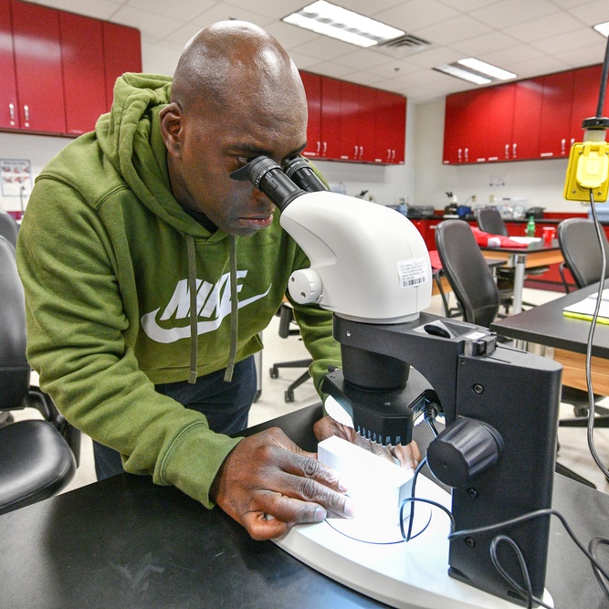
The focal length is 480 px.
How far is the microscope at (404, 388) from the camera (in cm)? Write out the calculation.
Endpoints: (244, 164), (539, 601)
True span ≈ 46.9 cm
Apparent span = √((539 - 244)² + (601 - 164)²) = 527 px
Distance = focal length · true span / apparent span = 480 · 46.9 / 527 = 42.7 cm
